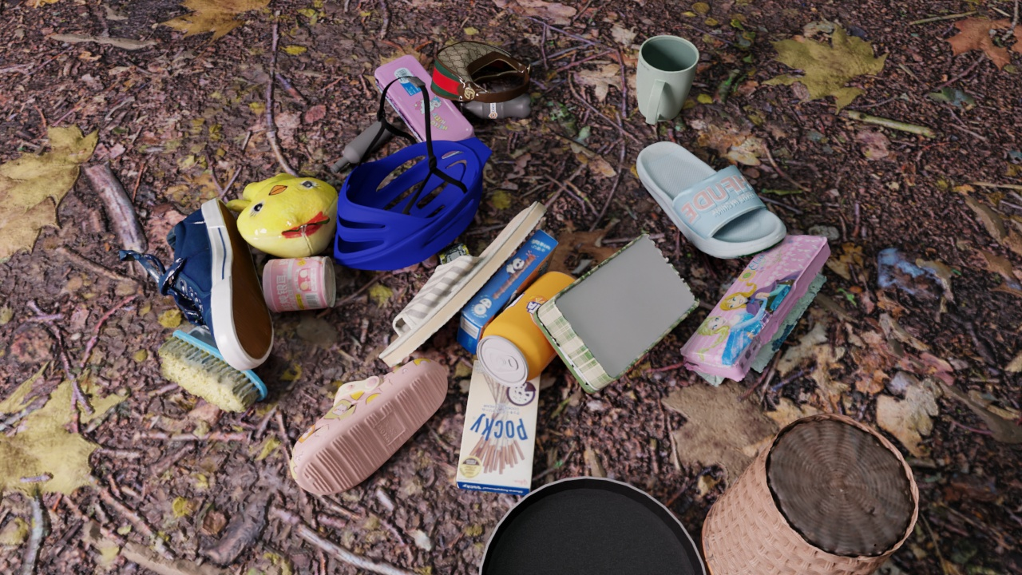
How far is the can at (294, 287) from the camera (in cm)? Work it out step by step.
Edges: (262, 284), (335, 284)
True size across the view ≈ 9.2 cm
Size in the image = 335 - 262 = 73 px
Focal length ≈ 730 px
Distance from the camera = focal length × true size / size in the image = 730 × 9.2 / 73 = 92.0 cm
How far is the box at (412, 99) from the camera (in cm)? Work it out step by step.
Edges: (388, 62), (451, 141)
True size across the view ≈ 15.3 cm
Size in the image = √((451 - 388)² + (141 - 62)²) = 101 px
Distance from the camera = focal length × true size / size in the image = 730 × 15.3 / 101 = 110.6 cm
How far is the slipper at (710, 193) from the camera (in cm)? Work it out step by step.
Edges: (659, 142), (752, 254)
True size across the view ≈ 19.3 cm
Size in the image = √((752 - 659)² + (254 - 142)²) = 146 px
Distance from the camera = focal length × true size / size in the image = 730 × 19.3 / 146 = 96.5 cm
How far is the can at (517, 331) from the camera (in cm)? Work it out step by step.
Edges: (480, 366), (574, 280)
True size across the view ≈ 14.9 cm
Size in the image = √((574 - 480)² + (366 - 280)²) = 127 px
Distance from the camera = focal length × true size / size in the image = 730 × 14.9 / 127 = 85.6 cm
